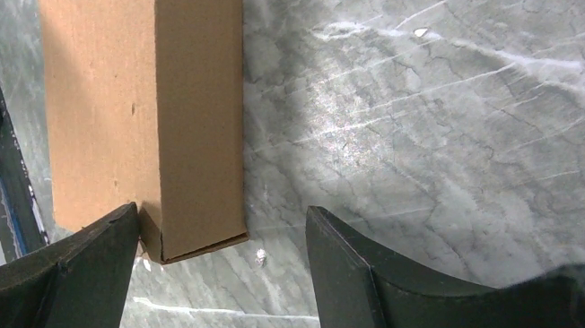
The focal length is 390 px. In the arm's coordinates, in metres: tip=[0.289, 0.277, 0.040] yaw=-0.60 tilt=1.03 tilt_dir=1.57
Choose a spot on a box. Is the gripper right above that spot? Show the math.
Box: at (140, 11)
Spot straight below the gripper: (270, 204)
Gap right in the picture ≈ -0.015 m
Gap up in the picture ≈ 0.073 m
Picture right, in the arm's axes = (cos(yaw), sin(yaw)) = (cos(-0.60), sin(-0.60)) = (0.825, -0.565)
Picture up, in the arm's axes = (-sin(yaw), cos(yaw)) = (0.565, 0.825)
Move = gap right · picture right + gap up · picture up = -0.015 · (0.825, -0.565) + 0.073 · (0.565, 0.825) = (0.029, 0.069) m
Goal = tip + move = (0.289, 0.277) + (0.029, 0.069) = (0.318, 0.346) m
Distance to move = √(0.029² + 0.069²) = 0.075 m
Lined up (within 0.02 m)? 0.075 ≥ 0.02, so no
